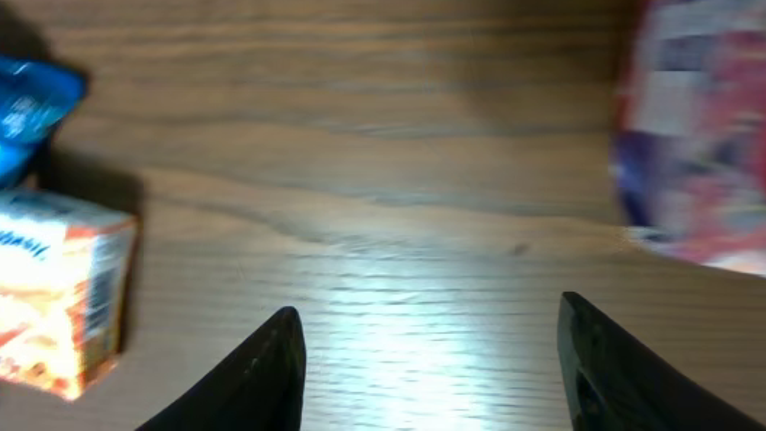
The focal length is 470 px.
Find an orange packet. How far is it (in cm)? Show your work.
Position in the image: (47, 243)
Edge pixels: (26, 383), (54, 195)
Size in pixels = sqrt((54 - 26)**2 + (383 - 195)**2) = 190 px
True size ~ 7.4 cm
Distance from the camera = focal length * true size / size in pixels = 470 * 7.4 / 190 = 18.3 cm
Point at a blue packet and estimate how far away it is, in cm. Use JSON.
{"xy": [18, 95], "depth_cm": 17.8}
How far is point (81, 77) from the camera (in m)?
0.190
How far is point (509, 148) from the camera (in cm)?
16.9
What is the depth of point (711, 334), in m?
0.169
